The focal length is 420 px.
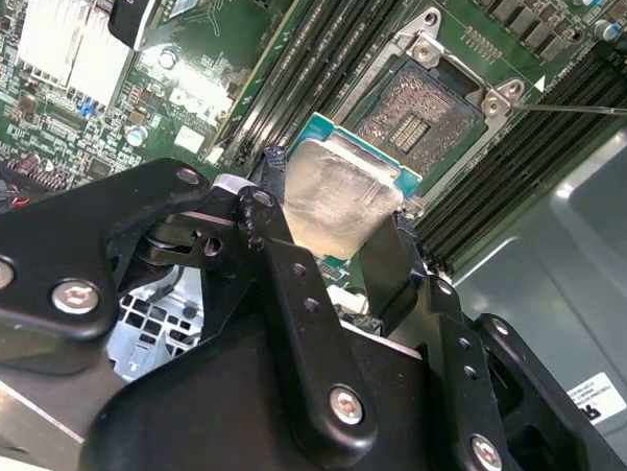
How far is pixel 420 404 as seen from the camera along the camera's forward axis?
0.080 meters

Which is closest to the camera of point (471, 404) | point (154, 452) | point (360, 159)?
point (154, 452)

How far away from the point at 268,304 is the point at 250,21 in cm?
15.5

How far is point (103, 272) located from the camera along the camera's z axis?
0.218 ft

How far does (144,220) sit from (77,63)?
0.489 ft

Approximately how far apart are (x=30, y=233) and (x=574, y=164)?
25.3 cm

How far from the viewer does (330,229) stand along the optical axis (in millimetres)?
154

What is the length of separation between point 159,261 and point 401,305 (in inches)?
2.75

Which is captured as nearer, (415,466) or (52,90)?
(415,466)

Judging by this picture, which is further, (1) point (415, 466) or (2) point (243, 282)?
(2) point (243, 282)

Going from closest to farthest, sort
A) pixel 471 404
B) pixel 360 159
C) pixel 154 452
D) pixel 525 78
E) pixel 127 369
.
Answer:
1. pixel 154 452
2. pixel 471 404
3. pixel 360 159
4. pixel 525 78
5. pixel 127 369

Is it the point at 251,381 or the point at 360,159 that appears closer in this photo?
the point at 251,381

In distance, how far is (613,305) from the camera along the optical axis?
0.183 meters

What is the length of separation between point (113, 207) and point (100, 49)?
0.143m

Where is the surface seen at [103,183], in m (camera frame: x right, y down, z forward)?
(-0.044, -0.011, 0.085)

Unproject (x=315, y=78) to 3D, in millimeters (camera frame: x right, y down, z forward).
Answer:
(1, -76, 199)

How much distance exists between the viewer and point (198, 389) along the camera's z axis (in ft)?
0.199

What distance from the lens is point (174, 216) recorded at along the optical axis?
0.097 metres

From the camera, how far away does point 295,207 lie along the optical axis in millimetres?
149

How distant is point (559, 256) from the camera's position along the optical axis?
217 mm

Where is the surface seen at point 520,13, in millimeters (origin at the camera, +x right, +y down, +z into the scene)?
(91, -98, 181)

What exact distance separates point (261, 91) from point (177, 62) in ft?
0.139

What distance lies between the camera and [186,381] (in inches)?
2.39
